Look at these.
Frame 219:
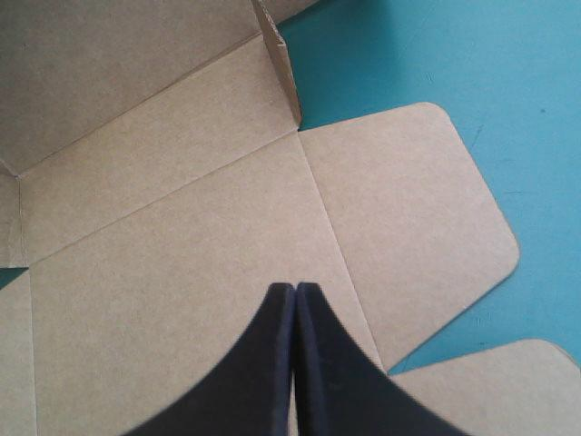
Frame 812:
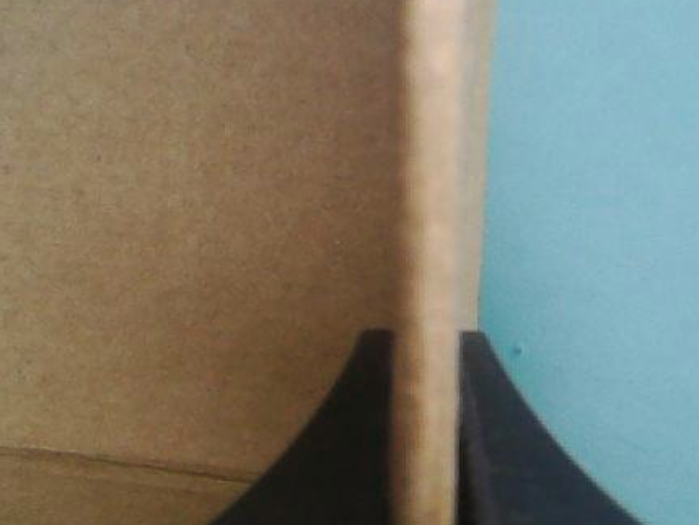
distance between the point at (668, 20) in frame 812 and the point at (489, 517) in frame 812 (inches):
12.3
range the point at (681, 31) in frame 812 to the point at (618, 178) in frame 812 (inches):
2.7
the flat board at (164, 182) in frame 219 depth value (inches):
14.7
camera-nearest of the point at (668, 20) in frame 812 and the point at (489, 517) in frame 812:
point at (489, 517) in frame 812
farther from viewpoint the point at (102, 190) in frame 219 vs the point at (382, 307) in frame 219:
point at (102, 190) in frame 219
